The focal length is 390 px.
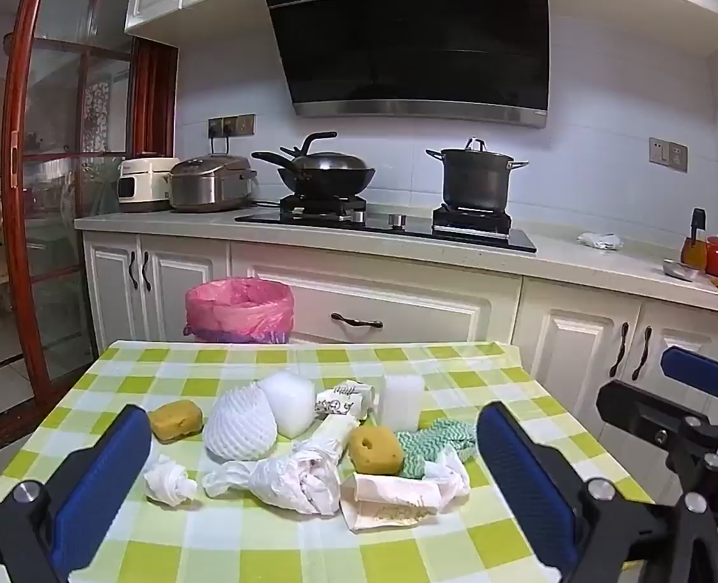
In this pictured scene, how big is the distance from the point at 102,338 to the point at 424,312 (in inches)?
50.67

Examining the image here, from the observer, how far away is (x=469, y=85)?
1.099 metres

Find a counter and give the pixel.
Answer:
(572, 254)

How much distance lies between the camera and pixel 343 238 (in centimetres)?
88.8

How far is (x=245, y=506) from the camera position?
35.7cm

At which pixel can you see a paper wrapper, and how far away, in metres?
(396, 500), 0.342 metres

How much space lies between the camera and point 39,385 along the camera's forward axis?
1.214m

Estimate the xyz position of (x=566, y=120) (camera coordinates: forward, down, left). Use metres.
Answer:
(1.150, -0.590, -0.741)

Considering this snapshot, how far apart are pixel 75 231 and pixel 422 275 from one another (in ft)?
4.884

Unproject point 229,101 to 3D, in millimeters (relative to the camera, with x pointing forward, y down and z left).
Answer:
(1546, -851, 557)

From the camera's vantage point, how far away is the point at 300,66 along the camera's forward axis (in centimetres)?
121.8

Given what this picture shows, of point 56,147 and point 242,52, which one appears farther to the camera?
point 242,52

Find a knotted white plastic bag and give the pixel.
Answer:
(291, 478)

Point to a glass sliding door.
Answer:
[61, 184]

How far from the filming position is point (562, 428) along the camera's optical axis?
52.0cm

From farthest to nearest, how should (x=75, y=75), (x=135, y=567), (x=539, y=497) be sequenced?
(x=75, y=75) → (x=135, y=567) → (x=539, y=497)

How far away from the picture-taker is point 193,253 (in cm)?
107.6

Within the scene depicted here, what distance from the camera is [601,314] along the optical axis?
74.9 centimetres

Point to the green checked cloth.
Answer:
(252, 574)

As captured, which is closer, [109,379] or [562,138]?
[109,379]

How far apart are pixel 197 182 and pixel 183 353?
0.811m

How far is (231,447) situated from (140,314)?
1.034 meters

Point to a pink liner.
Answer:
(240,307)
